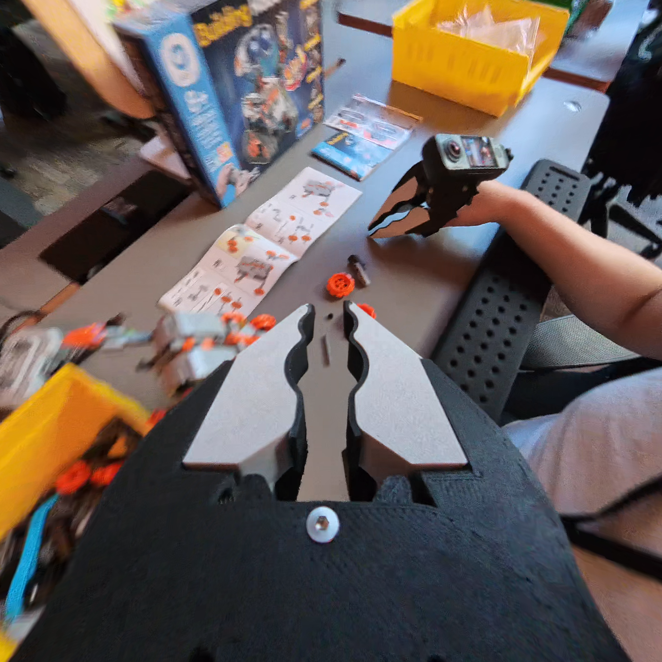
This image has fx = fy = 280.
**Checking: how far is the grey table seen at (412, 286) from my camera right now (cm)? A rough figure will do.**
~42 centimetres

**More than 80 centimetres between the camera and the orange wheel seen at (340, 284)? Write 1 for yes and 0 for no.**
0

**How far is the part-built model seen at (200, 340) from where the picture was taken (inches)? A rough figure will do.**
~9 inches

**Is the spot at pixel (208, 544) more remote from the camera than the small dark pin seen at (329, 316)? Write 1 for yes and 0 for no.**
0

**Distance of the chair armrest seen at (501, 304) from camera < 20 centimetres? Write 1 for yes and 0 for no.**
0

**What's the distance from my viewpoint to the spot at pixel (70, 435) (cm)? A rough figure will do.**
~30 centimetres

